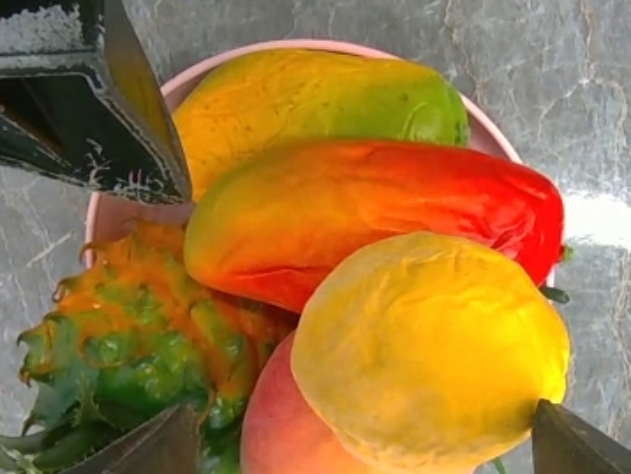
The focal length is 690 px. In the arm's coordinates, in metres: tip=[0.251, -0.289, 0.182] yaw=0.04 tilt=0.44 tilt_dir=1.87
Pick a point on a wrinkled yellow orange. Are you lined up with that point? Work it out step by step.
Wrinkled yellow orange: at (429, 351)
Spot straight below the gripper: (363, 418)
Offset right in the picture ≈ 0.014 m
Offset up in the picture ≈ 0.016 m
Picture right, in the arm's axes = (cos(yaw), sin(yaw)) = (cos(0.04), sin(0.04)) = (0.999, 0.040)
Picture up, in the arm's axes = (-sin(yaw), cos(yaw)) = (-0.040, 0.999)
Move = offset right × picture right + offset up × picture up = 0.014 × (0.999, 0.040) + 0.016 × (-0.040, 0.999) = (0.013, 0.017) m
Target = tip + move = (0.251, -0.289) + (0.013, 0.017) = (0.264, -0.272) m
Distance to move = √(0.013² + 0.017²) = 0.021 m
Lined up (within 0.02 m)? 0.021 ≥ 0.02, so no
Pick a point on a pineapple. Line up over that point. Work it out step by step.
Pineapple: at (136, 342)
Spot straight below the gripper: (363, 418)
Offset right in the picture ≈ -0.082 m
Offset up in the picture ≈ -0.017 m (measured parallel to the ground, though from here the point appears above the landing spot)
Picture right, in the arm's axes = (cos(yaw), sin(yaw)) = (cos(0.04), sin(0.04)) = (0.999, 0.040)
Picture up, in the arm's axes = (-sin(yaw), cos(yaw)) = (-0.040, 0.999)
Move = offset right × picture right + offset up × picture up = -0.082 × (0.999, 0.040) + (-0.017) × (-0.040, 0.999) = (-0.081, -0.020) m
Target = tip + move = (0.251, -0.289) + (-0.081, -0.020) = (0.170, -0.309) m
Distance to move = √((-0.081)² + (-0.020)²) = 0.083 m
Lined up before moving (within 0.02 m)? 0.083 ≥ 0.02, so no
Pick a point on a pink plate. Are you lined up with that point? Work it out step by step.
Pink plate: at (108, 214)
Spot straight below the gripper: (363, 418)
Offset right in the picture ≈ -0.127 m
Offset up in the picture ≈ 0.001 m
Picture right, in the arm's axes = (cos(yaw), sin(yaw)) = (cos(0.04), sin(0.04)) = (0.999, 0.040)
Picture up, in the arm's axes = (-sin(yaw), cos(yaw)) = (-0.040, 0.999)
Move = offset right × picture right + offset up × picture up = -0.127 × (0.999, 0.040) + 0.001 × (-0.040, 0.999) = (-0.127, -0.004) m
Target = tip + move = (0.251, -0.289) + (-0.127, -0.004) = (0.124, -0.293) m
Distance to move = √((-0.127)² + (-0.004)²) = 0.127 m
Lined up (within 0.02 m)? 0.127 ≥ 0.02, so no
